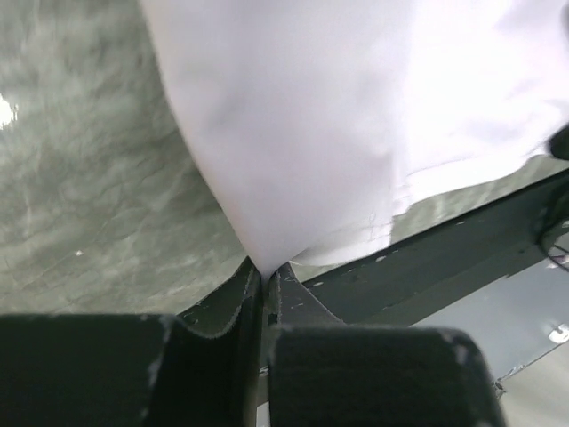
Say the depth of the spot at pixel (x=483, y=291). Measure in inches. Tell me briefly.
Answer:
The spot at pixel (x=483, y=291) sits 14.7 in from the camera.
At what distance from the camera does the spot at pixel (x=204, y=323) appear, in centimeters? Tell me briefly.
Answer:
The z-distance from the camera to the spot at pixel (x=204, y=323) is 7.2 cm.
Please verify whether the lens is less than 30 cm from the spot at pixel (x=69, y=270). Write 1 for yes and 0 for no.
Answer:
1
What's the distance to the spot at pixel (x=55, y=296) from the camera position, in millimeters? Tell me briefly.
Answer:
Seen from the camera, the spot at pixel (x=55, y=296) lies at a depth of 160 mm.
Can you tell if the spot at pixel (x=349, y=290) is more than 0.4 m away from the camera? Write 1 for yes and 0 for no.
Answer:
0
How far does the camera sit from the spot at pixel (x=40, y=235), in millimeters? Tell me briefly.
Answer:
Relative to the camera, the spot at pixel (x=40, y=235) sits at a depth of 142 mm.
